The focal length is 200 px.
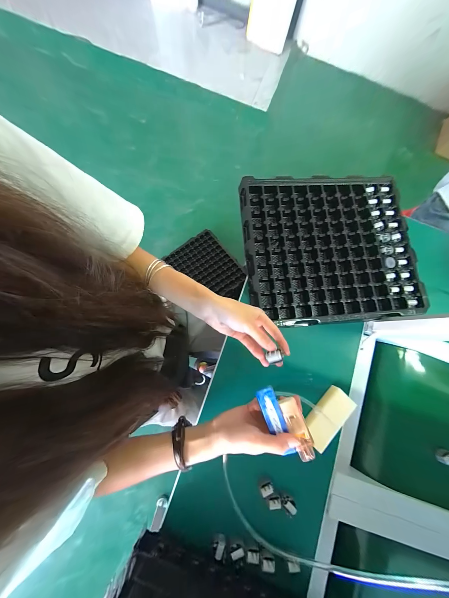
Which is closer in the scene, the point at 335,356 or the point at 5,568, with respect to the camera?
the point at 5,568

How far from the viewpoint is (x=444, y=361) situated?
0.47m

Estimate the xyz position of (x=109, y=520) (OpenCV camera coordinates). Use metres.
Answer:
(-0.549, 1.055, 0.935)

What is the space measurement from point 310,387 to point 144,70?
2086mm

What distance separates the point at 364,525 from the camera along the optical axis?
0.38 metres

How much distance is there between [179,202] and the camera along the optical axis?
131.6 cm

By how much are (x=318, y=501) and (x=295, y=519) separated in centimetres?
6.2

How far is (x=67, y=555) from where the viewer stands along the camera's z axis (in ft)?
2.92

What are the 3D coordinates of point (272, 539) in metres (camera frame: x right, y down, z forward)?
(0.089, 0.443, 0.361)

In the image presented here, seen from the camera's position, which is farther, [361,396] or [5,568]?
[361,396]

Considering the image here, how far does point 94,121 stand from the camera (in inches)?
53.93

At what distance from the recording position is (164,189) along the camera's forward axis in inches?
53.02

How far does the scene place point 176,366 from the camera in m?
0.46

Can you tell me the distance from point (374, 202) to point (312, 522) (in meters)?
0.72

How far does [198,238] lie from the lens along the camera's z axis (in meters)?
1.13

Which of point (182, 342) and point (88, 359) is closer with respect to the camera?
point (88, 359)

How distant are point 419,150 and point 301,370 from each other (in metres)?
2.16

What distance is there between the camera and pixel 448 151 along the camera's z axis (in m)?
1.40

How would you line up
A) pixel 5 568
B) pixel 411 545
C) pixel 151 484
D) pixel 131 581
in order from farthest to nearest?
1. pixel 151 484
2. pixel 411 545
3. pixel 131 581
4. pixel 5 568

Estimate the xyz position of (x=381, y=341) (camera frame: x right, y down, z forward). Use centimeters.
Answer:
(39.9, 10.7, 49.9)

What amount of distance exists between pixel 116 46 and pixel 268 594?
117.86 inches

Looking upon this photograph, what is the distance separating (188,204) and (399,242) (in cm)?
116.1

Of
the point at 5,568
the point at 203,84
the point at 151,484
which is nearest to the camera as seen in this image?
the point at 5,568
